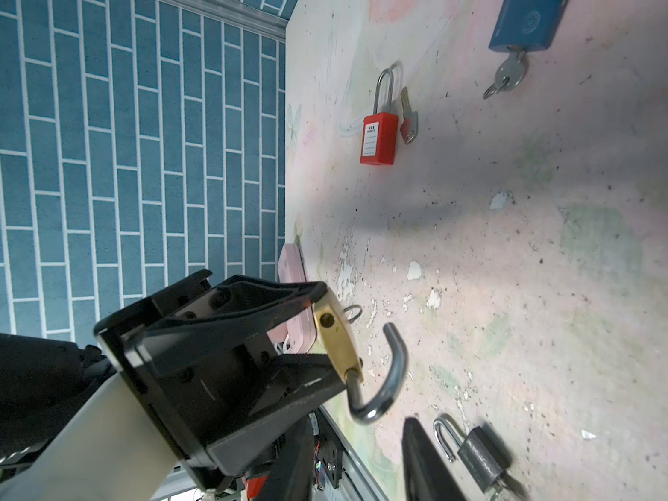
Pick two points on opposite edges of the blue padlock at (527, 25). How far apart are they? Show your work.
True span ≈ 3.5 cm
Edges: (495, 25), (558, 25)
Span in the image = 558 - 495 = 63 px
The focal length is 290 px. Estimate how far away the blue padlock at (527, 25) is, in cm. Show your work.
Depth = focal length · true span / span in the image = 290 · 3.5 / 63 = 16.1 cm
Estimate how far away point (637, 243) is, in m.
0.137
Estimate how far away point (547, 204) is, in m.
0.172
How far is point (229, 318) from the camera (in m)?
0.128
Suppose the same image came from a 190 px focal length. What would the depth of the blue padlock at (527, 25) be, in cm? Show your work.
Depth = focal length · true span / span in the image = 190 · 3.5 / 63 = 10.6 cm
